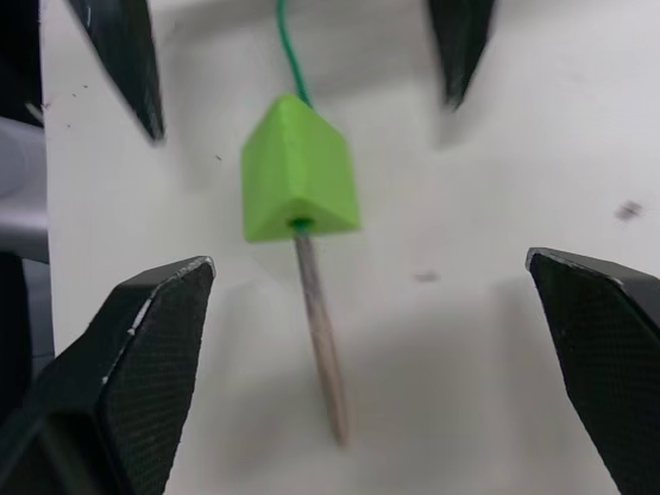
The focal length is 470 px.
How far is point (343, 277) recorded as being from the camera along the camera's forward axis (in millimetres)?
128

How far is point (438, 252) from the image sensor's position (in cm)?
13.0

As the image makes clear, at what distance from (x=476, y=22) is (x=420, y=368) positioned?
3.30 inches

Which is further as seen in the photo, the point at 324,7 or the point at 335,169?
the point at 324,7

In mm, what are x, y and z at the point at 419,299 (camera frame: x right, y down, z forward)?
(24, 14, 125)

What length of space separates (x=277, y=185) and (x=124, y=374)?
0.210ft

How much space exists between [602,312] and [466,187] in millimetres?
67

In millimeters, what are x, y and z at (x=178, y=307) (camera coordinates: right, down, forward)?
(-26, 10, 80)

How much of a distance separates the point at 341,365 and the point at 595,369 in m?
0.06

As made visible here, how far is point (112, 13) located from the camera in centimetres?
9.6

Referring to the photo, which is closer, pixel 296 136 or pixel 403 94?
pixel 296 136

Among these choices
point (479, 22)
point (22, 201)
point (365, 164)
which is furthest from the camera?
point (22, 201)

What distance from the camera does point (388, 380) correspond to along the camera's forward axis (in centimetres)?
11.9

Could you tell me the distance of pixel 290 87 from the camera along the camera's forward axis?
6.01 inches

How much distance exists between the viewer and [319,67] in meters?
0.15

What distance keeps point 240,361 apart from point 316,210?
0.144 ft

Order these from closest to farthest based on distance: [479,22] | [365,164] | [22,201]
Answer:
[479,22] < [365,164] < [22,201]

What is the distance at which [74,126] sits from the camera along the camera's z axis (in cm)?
14.9

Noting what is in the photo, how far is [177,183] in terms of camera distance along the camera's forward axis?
14.1 centimetres

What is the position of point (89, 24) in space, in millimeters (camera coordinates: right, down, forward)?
(-51, -48, 97)

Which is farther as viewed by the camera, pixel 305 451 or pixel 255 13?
pixel 255 13

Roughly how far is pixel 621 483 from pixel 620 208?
85mm

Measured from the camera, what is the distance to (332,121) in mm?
146
